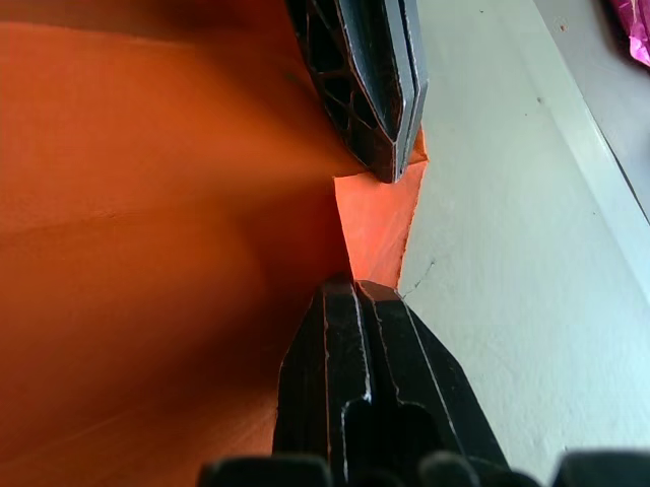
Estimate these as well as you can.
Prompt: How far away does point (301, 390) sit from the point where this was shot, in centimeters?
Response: Roughly 6.3 cm

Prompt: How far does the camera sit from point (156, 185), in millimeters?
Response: Roughly 93 mm

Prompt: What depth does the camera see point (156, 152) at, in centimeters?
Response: Roughly 9.5 cm

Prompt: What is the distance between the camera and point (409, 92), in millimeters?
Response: Roughly 103 mm

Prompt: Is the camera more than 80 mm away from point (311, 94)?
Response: Yep

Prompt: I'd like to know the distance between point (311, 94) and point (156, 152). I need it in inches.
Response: Roughly 1.9 in

